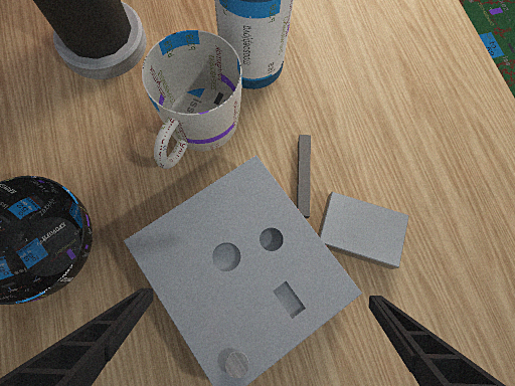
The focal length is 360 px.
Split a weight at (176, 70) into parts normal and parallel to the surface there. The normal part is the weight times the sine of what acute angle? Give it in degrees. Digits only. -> 4
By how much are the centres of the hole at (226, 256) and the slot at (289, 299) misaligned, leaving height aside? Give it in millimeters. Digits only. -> 56
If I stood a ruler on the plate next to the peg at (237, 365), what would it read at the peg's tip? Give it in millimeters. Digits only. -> 8
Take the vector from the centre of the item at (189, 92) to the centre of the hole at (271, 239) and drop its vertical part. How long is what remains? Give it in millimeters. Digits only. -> 146
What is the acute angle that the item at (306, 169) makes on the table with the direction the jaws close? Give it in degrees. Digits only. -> 89
